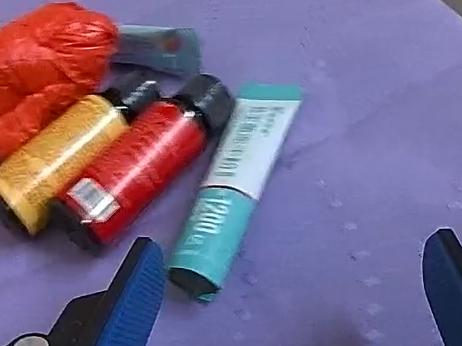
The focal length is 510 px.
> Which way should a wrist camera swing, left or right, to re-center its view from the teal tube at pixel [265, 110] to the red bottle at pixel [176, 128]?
left
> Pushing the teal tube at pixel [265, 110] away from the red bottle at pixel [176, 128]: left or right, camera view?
right
